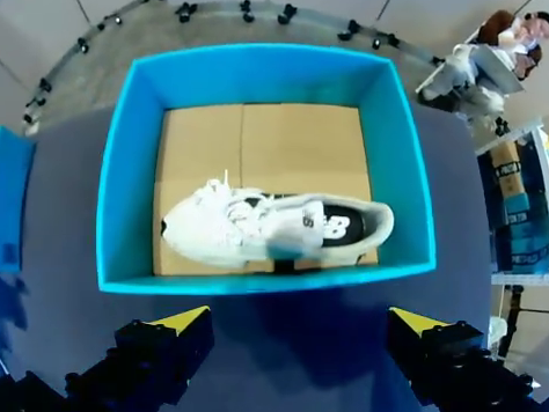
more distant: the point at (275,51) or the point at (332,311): The point at (332,311)
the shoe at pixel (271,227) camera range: 25.9 centimeters
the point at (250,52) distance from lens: 28.1 centimeters
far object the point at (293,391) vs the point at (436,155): The point at (436,155)
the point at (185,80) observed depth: 32.3 centimeters
